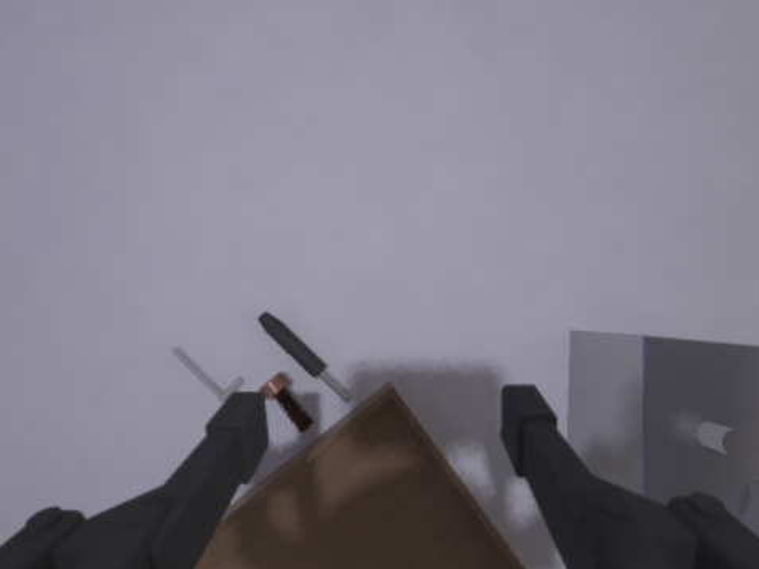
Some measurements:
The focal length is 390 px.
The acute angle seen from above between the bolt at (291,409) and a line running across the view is 51°.
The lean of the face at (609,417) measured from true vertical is 0°.
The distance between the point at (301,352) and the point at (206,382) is 0.04 meters.
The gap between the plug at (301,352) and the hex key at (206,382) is 0.02 meters.
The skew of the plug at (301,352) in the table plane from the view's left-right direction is 44°.
